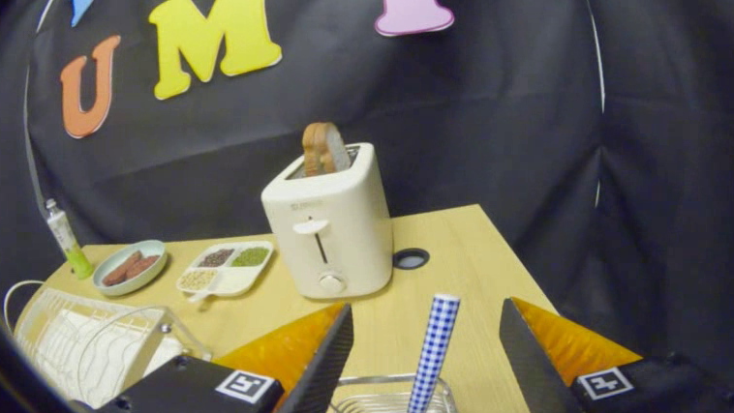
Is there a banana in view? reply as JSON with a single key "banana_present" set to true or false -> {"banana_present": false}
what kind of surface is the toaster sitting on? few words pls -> a light wooden table
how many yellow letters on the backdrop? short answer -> one yellow letter
Camera-wise, the surface at (443,193) or the surface at (489,339), which is closer? Return JSON. -> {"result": "surface at (489,339)"}
hey which is further back, the wooden table located at (458,265) or the toaster located at (330,221)
Return JSON. -> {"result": "wooden table"}
